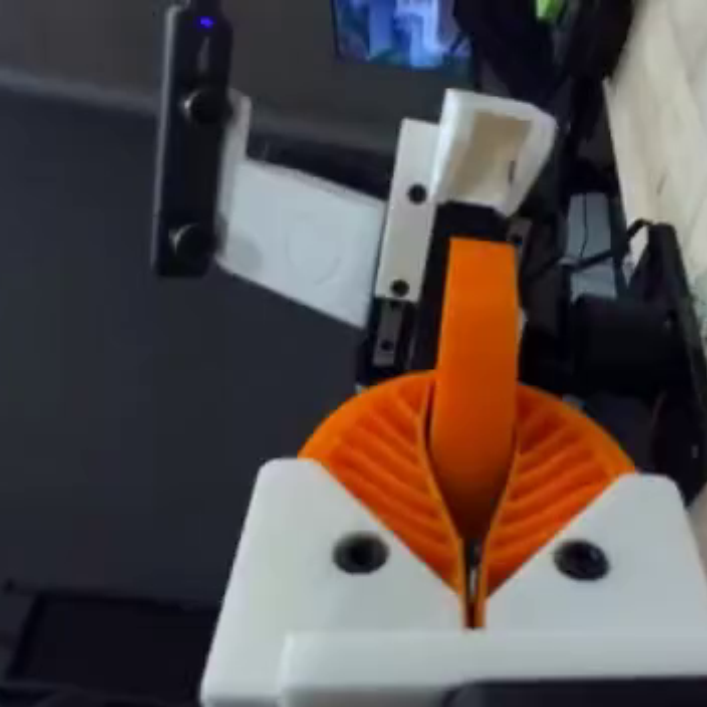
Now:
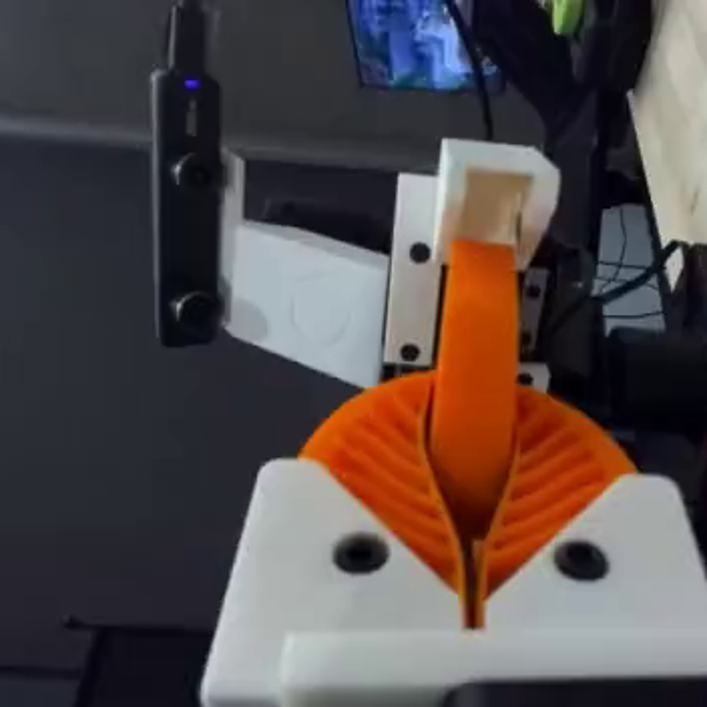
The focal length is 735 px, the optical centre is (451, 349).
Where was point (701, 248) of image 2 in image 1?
[665, 227]
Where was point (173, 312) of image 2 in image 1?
[171, 243]
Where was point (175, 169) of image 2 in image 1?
[185, 104]
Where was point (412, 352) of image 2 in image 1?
[402, 287]
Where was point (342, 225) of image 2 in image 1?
[336, 171]
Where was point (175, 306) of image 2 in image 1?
[173, 237]
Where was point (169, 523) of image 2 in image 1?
[114, 485]
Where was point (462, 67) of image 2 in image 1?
[440, 47]
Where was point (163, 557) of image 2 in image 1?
[106, 519]
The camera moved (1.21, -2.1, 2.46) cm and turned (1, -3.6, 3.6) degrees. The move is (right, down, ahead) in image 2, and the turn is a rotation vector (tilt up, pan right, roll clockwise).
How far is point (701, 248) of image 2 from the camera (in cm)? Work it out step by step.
Match in image 1: (665, 227)
Lens distortion: small
Corrected for the turn = (665, 227) rotated by (-1, 3.6, -3.6) degrees = (707, 223)
Parallax in y = 223 - 248 = -25 px
Pixels from centre = 223 - 349 = -126 px
Depth = (focal length * move down - pixels from centre * move ahead) / parallax = (735 * (-2.1) - (-126) * 2.46) / (-25) = (-1543.5 - (-309.96)) / (-25) = -1233.54 / (-25) = 49.3 cm
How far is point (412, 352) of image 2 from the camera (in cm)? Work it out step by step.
Match in image 1: (402, 287)
Lens distortion: small
Corrected for the turn = (402, 287) rotated by (-1, 3.6, -3.6) degrees = (445, 302)
Parallax in y = 302 - 352 = -50 px
Pixels from centre = 302 - 349 = -47 px
Depth = (focal length * move down - pixels from centre * move ahead) / parallax = (735 * (-2.1) - (-47) * 2.46) / (-50) = (-1543.5 - (-115.62)) / (-50) = -1427.88 / (-50) = 28.6 cm
